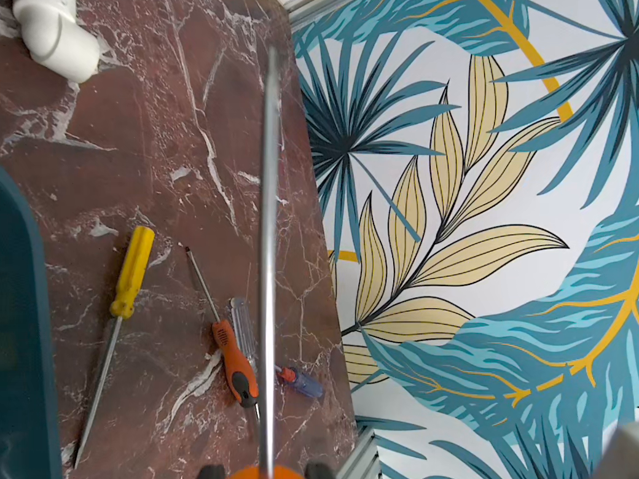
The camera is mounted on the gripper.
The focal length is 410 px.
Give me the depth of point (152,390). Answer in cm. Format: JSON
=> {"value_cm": 30.4}
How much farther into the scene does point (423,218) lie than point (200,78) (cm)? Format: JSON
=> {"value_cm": 27.2}
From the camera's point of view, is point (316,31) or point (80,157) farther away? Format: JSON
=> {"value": "point (316,31)"}
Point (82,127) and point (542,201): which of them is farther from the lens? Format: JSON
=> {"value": "point (542,201)"}
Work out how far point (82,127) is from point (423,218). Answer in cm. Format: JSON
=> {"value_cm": 55.3}
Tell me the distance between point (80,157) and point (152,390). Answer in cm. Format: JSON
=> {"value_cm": 17.4}
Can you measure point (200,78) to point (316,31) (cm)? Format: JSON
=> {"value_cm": 42.7}
